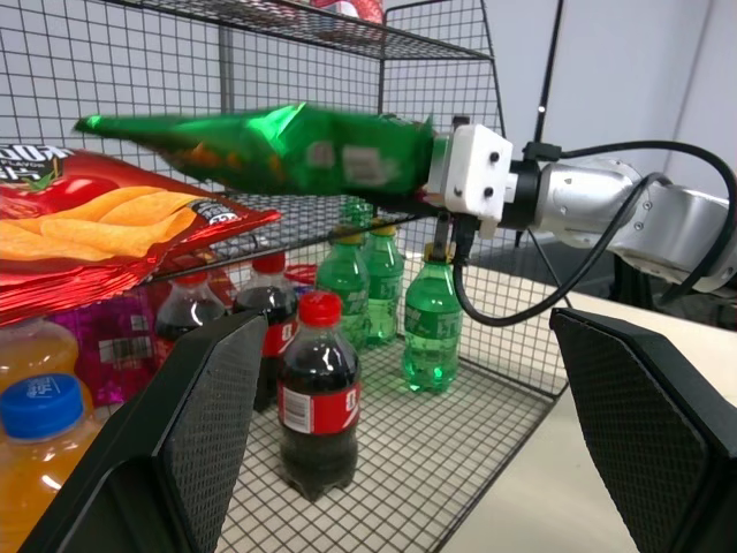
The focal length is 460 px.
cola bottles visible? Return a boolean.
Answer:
True
